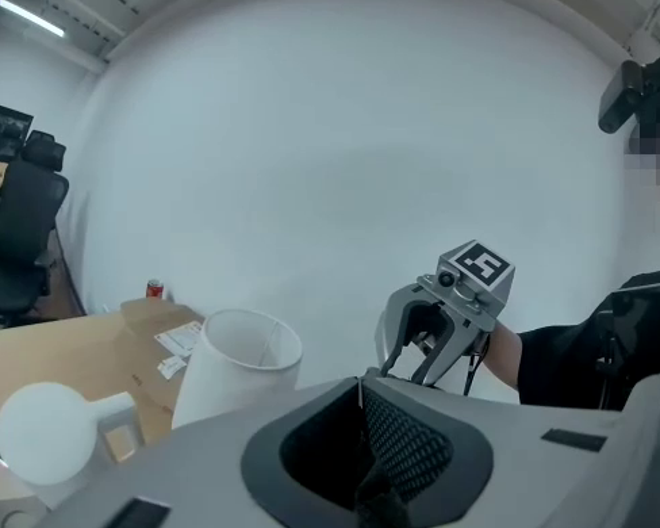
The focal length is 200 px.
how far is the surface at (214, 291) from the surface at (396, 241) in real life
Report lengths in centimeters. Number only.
55.3

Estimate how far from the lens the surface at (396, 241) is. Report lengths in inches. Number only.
18.0

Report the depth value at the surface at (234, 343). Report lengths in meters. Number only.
0.238

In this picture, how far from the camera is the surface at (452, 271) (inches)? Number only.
7.8

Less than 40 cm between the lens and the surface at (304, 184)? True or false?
False

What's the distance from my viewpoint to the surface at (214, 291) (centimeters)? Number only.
60.3

